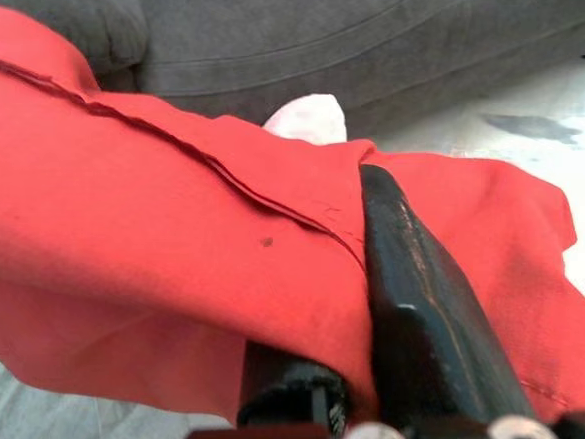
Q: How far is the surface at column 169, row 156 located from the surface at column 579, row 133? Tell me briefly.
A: approx 113.7 cm
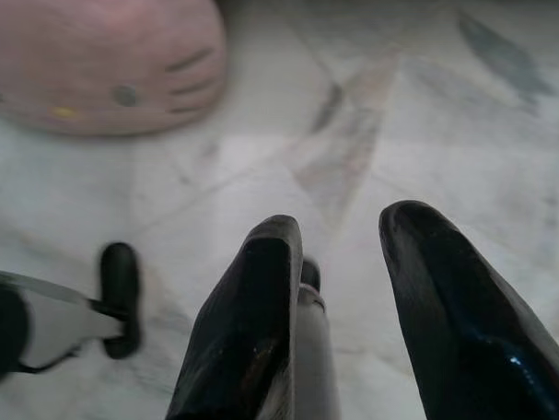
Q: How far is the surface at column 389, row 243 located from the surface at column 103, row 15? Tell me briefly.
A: approx 45.1 cm
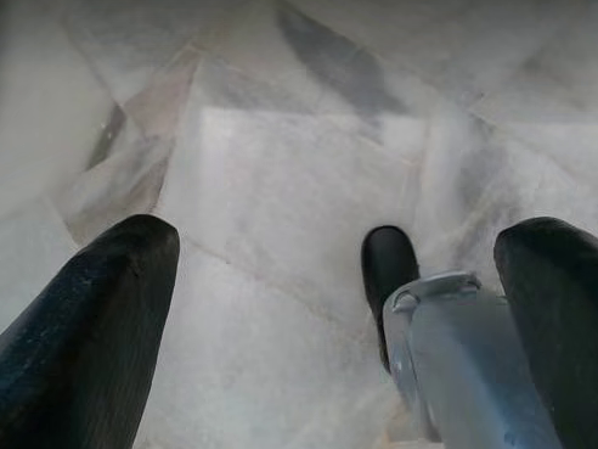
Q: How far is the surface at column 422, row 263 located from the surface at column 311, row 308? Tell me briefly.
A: approx 15.3 cm
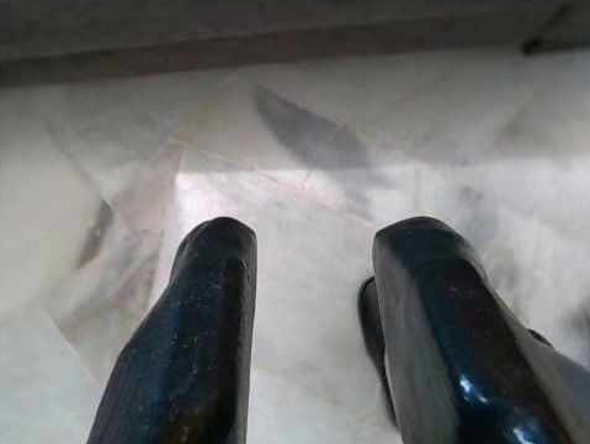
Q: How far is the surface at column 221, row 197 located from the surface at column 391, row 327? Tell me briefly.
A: approx 59.0 cm
